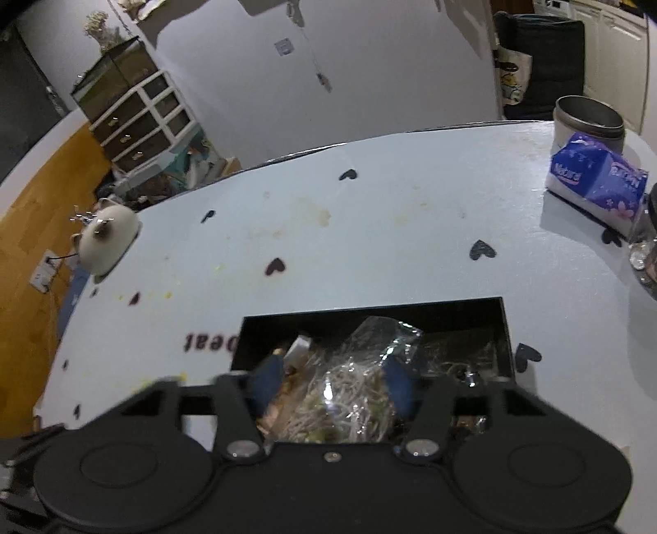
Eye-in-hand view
Q: Say which is more distant from the camera: the spot at (354, 293) or the spot at (477, 53).
A: the spot at (477, 53)
Q: Let me know whether the spot at (194, 237) is farther from the camera than 700 millimetres. True or false?
A: false
Q: If you stretched a string from the spot at (354, 293) straight to the spot at (190, 168), how long would it be?
A: 1063 millimetres
